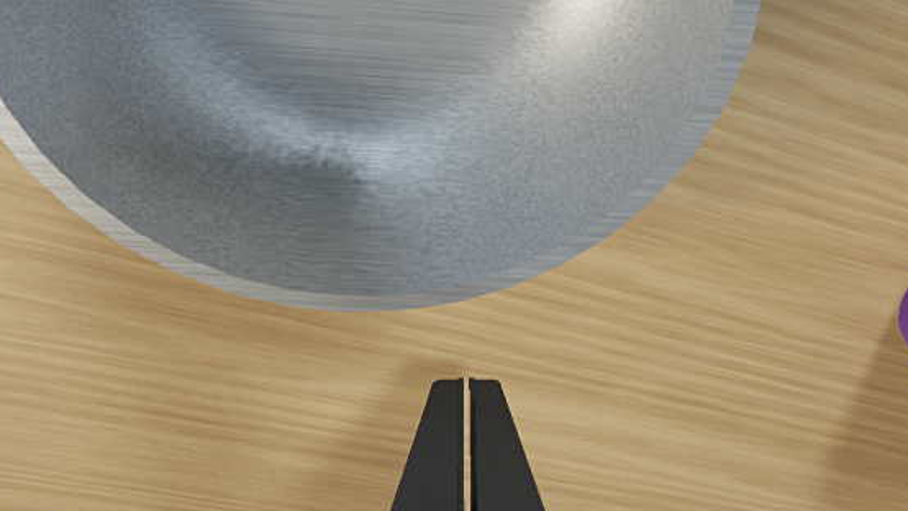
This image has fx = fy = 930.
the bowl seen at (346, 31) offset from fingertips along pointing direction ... 9 millimetres.
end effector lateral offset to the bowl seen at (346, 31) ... Left 16 millimetres.
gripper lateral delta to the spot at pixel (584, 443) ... Right 24 millimetres.
